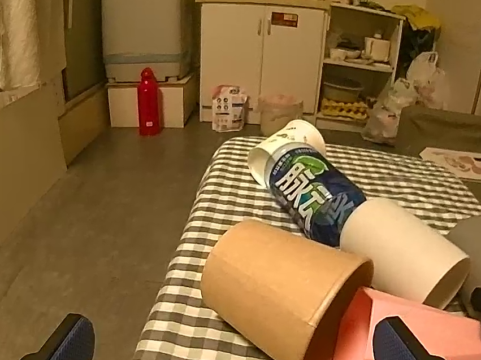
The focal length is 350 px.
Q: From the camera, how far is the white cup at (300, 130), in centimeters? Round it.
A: Approximately 42 centimeters.
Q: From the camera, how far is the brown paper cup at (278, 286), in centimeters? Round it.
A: Approximately 19 centimeters.
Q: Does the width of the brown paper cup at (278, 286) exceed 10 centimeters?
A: No.
